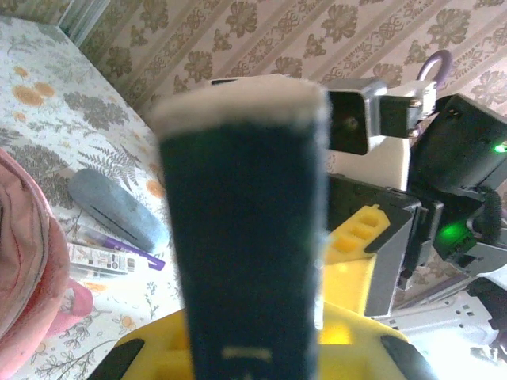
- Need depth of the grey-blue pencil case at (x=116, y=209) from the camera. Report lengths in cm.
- Approximately 41.8 cm.
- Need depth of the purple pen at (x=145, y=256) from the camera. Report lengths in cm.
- Approximately 43.6 cm.
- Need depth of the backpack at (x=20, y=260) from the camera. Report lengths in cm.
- Approximately 25.0 cm.
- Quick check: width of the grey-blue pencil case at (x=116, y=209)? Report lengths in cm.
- About 5.6 cm.
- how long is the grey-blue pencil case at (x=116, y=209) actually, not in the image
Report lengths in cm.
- Around 14.5 cm, longest side.
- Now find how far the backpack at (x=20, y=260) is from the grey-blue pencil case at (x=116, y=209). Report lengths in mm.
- Looks like 171 mm.
